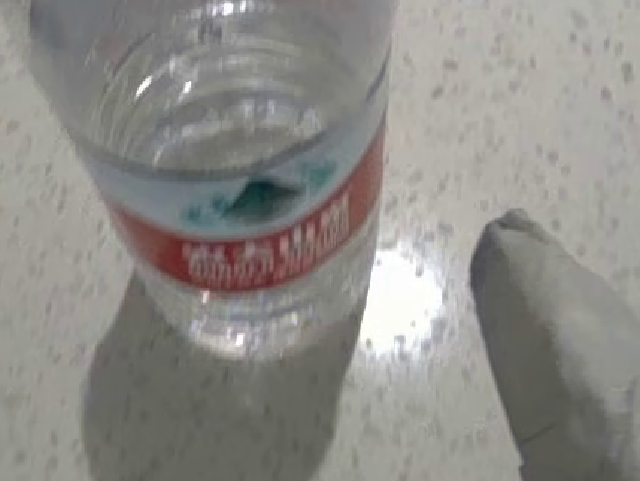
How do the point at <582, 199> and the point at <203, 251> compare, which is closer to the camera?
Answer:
point at <203, 251>
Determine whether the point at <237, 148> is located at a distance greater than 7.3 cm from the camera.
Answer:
Yes
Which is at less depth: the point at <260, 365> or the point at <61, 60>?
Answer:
point at <61, 60>
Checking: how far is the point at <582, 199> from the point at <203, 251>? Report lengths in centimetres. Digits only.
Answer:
14.3
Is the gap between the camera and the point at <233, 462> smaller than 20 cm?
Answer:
No
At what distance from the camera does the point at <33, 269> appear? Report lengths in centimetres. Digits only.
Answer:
28.2
